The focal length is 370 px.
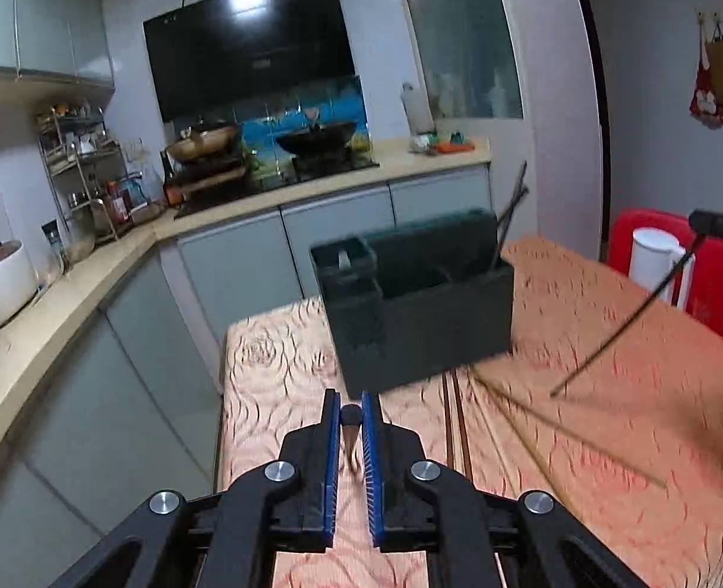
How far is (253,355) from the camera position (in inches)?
20.45

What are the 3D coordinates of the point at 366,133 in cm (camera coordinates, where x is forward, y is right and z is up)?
(160.1, 2.8, 75.1)

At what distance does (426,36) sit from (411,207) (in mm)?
854

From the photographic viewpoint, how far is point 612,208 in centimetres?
202.3

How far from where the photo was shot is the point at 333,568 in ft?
0.744

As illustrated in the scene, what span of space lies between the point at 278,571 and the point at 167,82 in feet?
5.417

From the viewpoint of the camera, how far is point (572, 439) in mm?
289

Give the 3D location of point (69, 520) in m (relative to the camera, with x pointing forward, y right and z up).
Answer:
(0.357, -0.466, -0.358)

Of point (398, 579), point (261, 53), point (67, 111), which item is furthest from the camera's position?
point (261, 53)

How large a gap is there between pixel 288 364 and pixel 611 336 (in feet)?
1.442

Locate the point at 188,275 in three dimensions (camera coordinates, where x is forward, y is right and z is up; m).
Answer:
(1.150, -0.589, 0.068)

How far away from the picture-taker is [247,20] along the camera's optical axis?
45.53 inches

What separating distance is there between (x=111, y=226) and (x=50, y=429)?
89.9 centimetres

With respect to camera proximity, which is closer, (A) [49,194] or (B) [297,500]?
(B) [297,500]

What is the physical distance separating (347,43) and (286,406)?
1500 millimetres

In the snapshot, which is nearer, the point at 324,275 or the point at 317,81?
the point at 324,275

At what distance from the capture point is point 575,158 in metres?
0.962

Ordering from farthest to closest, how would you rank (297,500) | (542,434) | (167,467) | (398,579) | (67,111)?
(67,111)
(167,467)
(542,434)
(398,579)
(297,500)

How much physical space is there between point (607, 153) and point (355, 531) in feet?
8.348

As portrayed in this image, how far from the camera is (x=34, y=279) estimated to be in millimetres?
742

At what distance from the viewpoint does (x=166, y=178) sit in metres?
1.422

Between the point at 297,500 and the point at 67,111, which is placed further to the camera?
the point at 67,111

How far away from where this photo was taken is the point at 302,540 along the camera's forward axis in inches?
2.33
